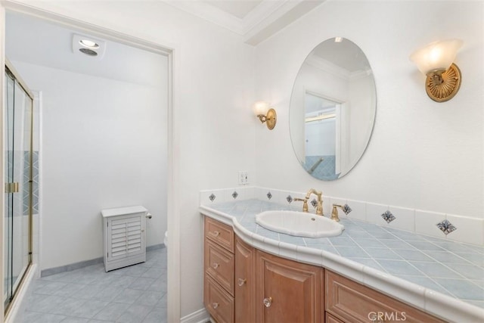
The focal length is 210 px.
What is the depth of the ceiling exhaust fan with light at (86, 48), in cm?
198.2
